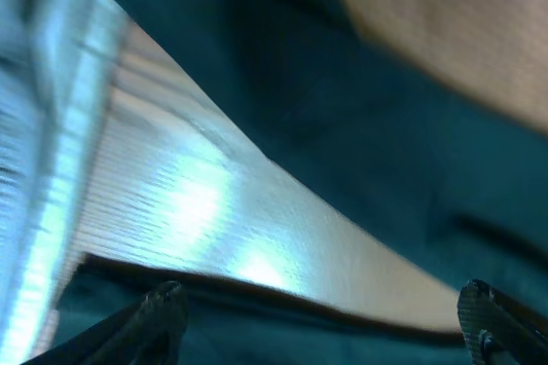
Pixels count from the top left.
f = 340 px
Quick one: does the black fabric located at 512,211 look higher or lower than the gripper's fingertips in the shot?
The black fabric located at 512,211 is higher in the shot.
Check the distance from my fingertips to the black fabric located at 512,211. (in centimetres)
I estimate 18.7 centimetres.
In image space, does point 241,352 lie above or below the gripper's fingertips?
Point 241,352 appears below the gripper's fingertips in the frame.
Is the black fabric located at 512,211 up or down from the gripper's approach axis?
The gripper should go down.
